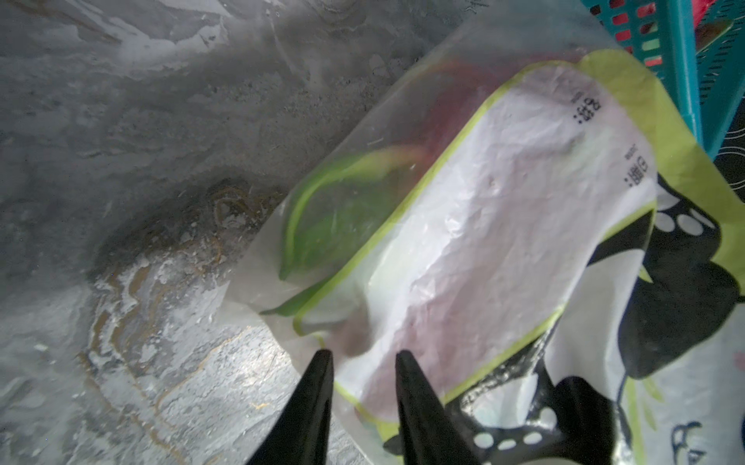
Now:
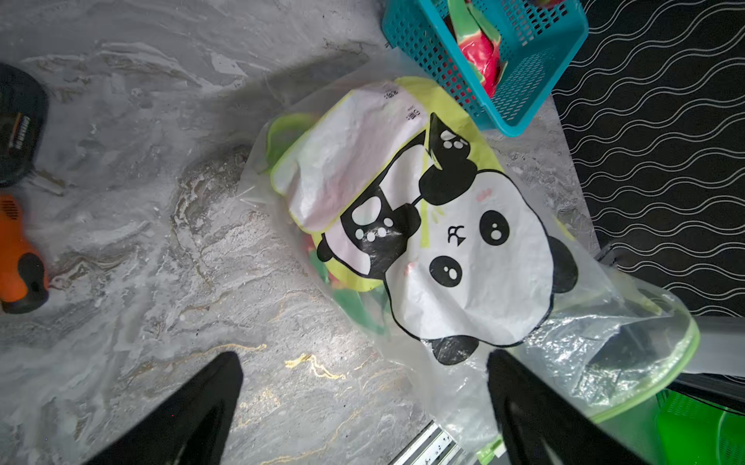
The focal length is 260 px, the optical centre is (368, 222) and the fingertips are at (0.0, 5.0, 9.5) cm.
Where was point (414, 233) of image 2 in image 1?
[614, 455]
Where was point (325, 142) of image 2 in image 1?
[425, 233]
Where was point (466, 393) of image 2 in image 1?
out of view
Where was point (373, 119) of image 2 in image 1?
[540, 177]
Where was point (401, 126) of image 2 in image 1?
[612, 204]
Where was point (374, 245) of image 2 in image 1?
[509, 458]
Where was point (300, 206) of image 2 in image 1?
[359, 369]
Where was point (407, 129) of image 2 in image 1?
[621, 211]
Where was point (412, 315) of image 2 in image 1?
out of view
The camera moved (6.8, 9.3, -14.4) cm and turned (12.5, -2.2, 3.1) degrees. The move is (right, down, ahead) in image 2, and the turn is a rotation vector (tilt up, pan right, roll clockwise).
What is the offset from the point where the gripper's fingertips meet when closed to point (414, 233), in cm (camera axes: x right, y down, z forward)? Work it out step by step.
In image 1: (614, 455)
Lens distortion: small
With the camera's turn undone = (614, 455) rotated by (-12.5, 2.2, -3.1) degrees = (726, 580)
Disparity in y = 580 - 233 = 347 px
Pixels from centre = 580 - 222 = 358 px
Depth = (focal length × move down - pixels from centre × move ahead) / disparity = (260 × 9.3 - 358 × (-14.4)) / 347 = (2418 - (-5155.2)) / 347 = 7573.2 / 347 = 21.8 cm
Right of the camera = (x - centre x) × depth / focal length = (414 - 368) × 21.8 / 260 = 3.9 cm
Down from the camera = (y - centre y) × depth / focal length = (233 - 222) × 21.8 / 260 = 0.9 cm
Offset = (right, down, depth) - fingertips = (3.9, 0.9, 21.8) - (0.0, 5.0, 9.5) = (3.9, -4.1, 12.3) cm
Between the fingers? no
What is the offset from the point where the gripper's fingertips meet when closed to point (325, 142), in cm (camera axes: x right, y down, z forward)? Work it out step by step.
In image 1: (425, 233)
Lens distortion: small
With the camera's turn undone = (425, 233) rotated by (-12.5, 2.2, -3.1) degrees = (440, 288)
Disparity in y = 288 - 142 = 146 px
Pixels from centre = 288 - 222 = 66 px
Depth = (focal length × move down - pixels from centre × move ahead) / disparity = (260 × 9.3 - 66 × (-14.4)) / 146 = (2418 - (-950.4)) / 146 = 3368.4 / 146 = 23.1 cm
Right of the camera ≈ -3.8 cm
Down from the camera ≈ -6.6 cm
Offset = (right, down, depth) - fingertips = (-3.8, -6.6, 23.1) - (0.0, 5.0, 9.5) = (-3.8, -11.6, 13.6) cm
Between the fingers? no
